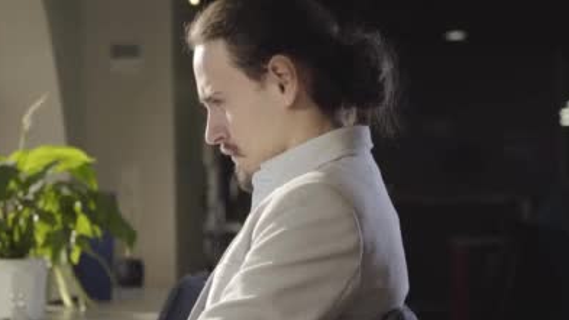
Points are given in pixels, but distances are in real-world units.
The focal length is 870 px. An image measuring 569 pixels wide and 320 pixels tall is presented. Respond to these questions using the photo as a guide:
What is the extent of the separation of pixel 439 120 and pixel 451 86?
1.77 ft

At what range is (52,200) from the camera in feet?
8.58

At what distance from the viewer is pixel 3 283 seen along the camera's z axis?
236 centimetres

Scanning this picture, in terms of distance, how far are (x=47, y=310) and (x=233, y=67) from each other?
1720 mm

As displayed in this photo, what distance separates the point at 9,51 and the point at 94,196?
4.29ft

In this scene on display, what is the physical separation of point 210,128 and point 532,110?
1009 centimetres

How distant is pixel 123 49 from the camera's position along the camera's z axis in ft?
13.5

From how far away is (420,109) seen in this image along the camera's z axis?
35.5ft

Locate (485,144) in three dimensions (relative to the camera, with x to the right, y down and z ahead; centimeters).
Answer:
(240, -19, 1057)

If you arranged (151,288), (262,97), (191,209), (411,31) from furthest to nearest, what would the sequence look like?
(411,31) > (191,209) > (151,288) > (262,97)

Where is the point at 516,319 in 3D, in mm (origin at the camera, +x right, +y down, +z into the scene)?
(2147, 1480, 8187)

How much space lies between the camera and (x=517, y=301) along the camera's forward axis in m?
8.25

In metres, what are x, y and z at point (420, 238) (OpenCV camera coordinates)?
(1.49, 0.86, 9.64)

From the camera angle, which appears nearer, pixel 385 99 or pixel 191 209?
pixel 385 99

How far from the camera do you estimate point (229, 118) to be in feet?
4.46

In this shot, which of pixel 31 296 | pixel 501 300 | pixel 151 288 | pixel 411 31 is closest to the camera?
pixel 31 296

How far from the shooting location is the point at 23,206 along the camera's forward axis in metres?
2.49

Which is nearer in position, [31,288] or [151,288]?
[31,288]

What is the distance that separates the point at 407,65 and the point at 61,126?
25.4ft

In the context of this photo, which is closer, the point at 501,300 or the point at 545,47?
the point at 501,300

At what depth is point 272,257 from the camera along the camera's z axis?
1.10 metres

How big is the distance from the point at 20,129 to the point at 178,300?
7.26 feet

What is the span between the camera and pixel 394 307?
3.76 feet
